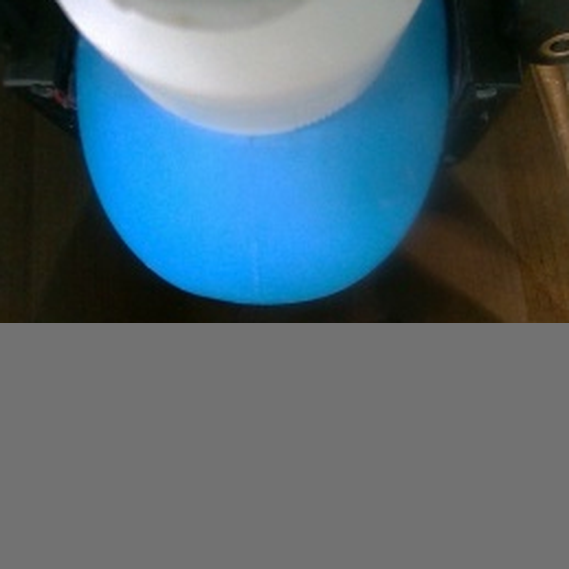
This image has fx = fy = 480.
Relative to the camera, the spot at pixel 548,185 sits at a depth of 7.8 cm.
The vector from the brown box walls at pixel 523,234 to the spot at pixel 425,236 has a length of 5.7 cm.
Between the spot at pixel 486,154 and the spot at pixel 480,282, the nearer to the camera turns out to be the spot at pixel 486,154.
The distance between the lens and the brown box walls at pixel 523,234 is 8.7 cm.
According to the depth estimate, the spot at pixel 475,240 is 11.0 cm from the camera.
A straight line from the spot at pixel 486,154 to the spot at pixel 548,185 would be 1.3 cm long.
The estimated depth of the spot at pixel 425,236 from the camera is 14.4 cm.
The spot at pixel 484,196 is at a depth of 9.2 cm.
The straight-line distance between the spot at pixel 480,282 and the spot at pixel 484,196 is 2.8 cm.
